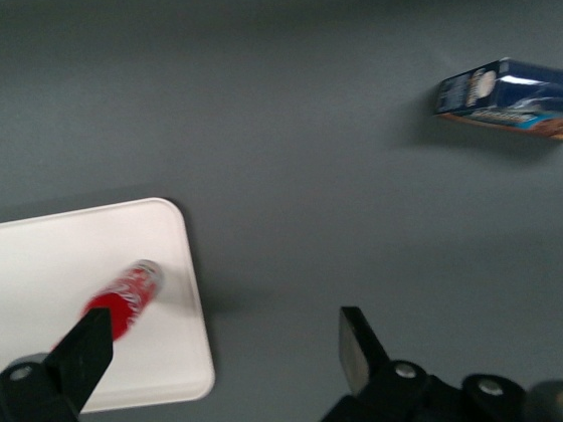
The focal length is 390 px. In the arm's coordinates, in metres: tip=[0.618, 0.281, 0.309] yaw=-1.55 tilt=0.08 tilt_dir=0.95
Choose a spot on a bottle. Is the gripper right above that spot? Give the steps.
Bottle: at (137, 285)
Where the gripper would land: (256, 203)
Error right in the picture ≈ -0.133 m
Error up in the picture ≈ -0.082 m
Picture right, in the arm's axes = (cos(yaw), sin(yaw)) = (cos(-1.55), sin(-1.55)) = (0.021, -1.000)
Picture up, in the arm's axes = (-sin(yaw), cos(yaw)) = (1.000, 0.021)
Move = error right × picture right + error up × picture up = -0.133 × (0.021, -1.000) + (-0.082) × (1.000, 0.021) = (-0.085, 0.131) m
New position = tip + move = (0.618, 0.281) + (-0.085, 0.131) = (0.533, 0.412) m
Distance to move = √((-0.085)² + 0.131²) = 0.156 m
Lined up (within 0.02 m)? 0.156 ≥ 0.02, so no
